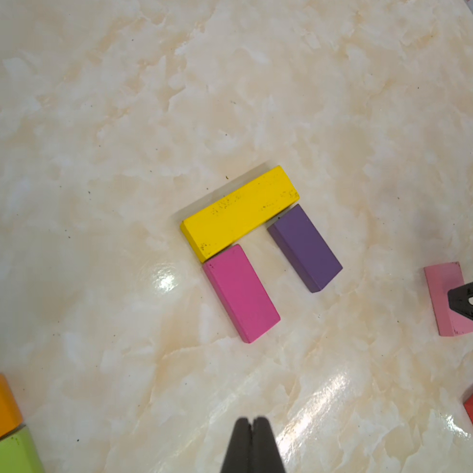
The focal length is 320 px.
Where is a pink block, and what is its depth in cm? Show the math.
Pixel: (250, 308)
Opposite edges: (219, 253), (263, 332)
Span in the image = sqrt((263 - 219)**2 + (332 - 253)**2) = 90 px
True span ~ 5.9 cm
Depth = focal length * true span / span in the image = 320 * 5.9 / 90 = 21.0 cm
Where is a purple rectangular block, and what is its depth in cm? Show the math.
Pixel: (294, 232)
Opposite edges: (282, 215), (328, 282)
Span in the image = sqrt((328 - 282)**2 + (282 - 215)**2) = 81 px
True span ~ 5.9 cm
Depth = focal length * true span / span in the image = 320 * 5.9 / 81 = 23.3 cm
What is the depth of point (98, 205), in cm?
21.5
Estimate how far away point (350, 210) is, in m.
0.29
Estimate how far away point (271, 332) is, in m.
0.24
